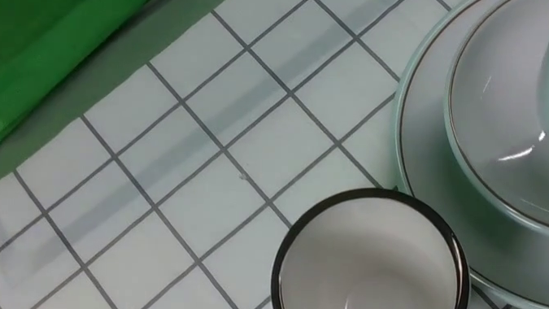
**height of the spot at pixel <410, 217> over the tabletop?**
It's 0.071 metres up.

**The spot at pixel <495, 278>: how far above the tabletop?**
Its height is 0.018 metres.

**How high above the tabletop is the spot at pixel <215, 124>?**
Its height is 0.000 metres.

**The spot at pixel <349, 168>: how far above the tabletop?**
It's 0.000 metres up.

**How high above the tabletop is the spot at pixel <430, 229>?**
Its height is 0.072 metres.

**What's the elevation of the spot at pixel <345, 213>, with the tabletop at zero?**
It's 0.070 metres up.

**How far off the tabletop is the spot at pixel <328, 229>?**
Its height is 0.065 metres.

